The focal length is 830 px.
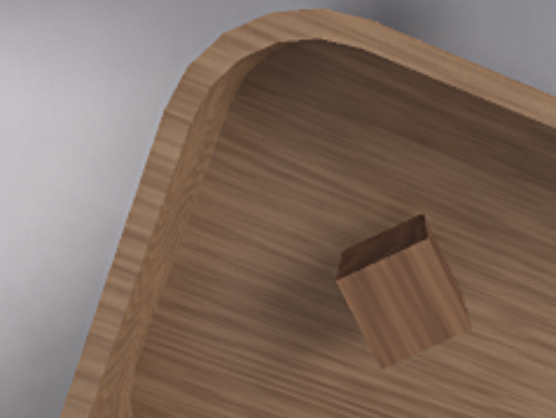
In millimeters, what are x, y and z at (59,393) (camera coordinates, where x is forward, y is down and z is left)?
(233, 50, 58)

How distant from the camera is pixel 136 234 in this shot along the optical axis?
172mm

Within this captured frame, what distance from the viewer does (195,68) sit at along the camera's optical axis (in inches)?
6.43

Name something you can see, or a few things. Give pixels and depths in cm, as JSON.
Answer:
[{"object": "block", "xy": [402, 293], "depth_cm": 18.5}]

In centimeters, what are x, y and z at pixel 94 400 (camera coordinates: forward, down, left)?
(18.2, 4.1, 3.9)

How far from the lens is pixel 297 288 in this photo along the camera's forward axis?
0.704ft

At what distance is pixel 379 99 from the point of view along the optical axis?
0.661 ft

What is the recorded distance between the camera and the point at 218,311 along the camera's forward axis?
0.718 ft

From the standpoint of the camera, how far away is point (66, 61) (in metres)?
0.213

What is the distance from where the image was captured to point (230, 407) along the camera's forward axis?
0.736 feet

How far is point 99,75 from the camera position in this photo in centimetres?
21.2
